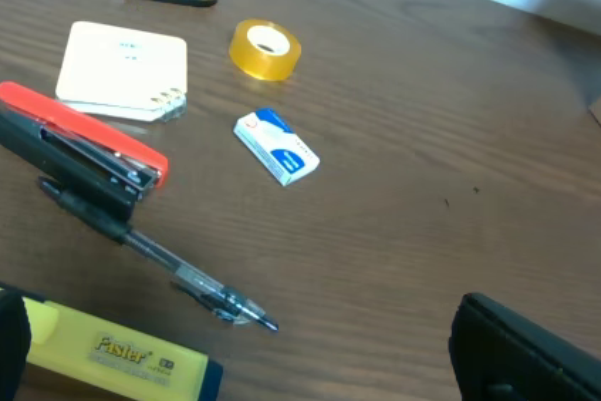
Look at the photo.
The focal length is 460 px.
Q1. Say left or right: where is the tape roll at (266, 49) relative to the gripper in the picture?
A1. Right

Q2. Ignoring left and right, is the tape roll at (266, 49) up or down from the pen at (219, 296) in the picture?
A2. Up

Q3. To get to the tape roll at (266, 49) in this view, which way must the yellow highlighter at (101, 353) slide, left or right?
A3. Right

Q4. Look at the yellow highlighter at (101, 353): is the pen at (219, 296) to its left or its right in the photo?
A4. Right

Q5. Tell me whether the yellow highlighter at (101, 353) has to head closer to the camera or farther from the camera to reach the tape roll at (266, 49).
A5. Farther

